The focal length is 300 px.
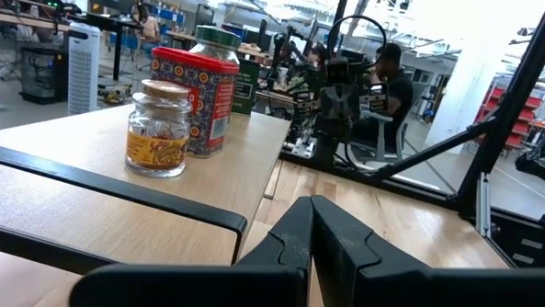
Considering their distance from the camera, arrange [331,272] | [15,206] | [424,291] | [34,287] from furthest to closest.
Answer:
[34,287]
[15,206]
[331,272]
[424,291]

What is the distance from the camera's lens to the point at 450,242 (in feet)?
1.79

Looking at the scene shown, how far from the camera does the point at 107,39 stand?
4852 millimetres

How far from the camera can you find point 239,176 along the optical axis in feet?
0.81

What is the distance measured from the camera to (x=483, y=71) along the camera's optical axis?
3.96 metres

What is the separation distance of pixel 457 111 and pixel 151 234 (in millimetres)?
4944

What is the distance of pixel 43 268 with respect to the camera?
0.958 feet

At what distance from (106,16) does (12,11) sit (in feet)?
4.05

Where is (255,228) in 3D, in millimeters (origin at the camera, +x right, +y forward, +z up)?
(-26, 443, -112)

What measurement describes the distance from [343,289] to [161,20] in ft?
16.43

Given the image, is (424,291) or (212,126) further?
(212,126)

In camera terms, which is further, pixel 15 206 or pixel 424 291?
pixel 15 206

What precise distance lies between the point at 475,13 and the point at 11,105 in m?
5.62

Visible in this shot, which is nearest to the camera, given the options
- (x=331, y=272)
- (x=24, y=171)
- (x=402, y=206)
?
(x=331, y=272)

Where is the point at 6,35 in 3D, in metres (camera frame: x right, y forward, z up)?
(-2.821, 3.247, 1.255)

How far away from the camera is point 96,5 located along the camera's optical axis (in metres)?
3.99

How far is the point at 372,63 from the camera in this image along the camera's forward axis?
0.59 m

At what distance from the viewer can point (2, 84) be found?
11.766ft

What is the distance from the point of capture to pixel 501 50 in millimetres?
3814

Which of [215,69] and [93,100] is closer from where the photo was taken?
[215,69]

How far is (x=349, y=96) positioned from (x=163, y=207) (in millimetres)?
445

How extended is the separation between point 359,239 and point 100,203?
0.15m

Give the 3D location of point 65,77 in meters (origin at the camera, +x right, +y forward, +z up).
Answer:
(-2.388, 3.494, 0.876)
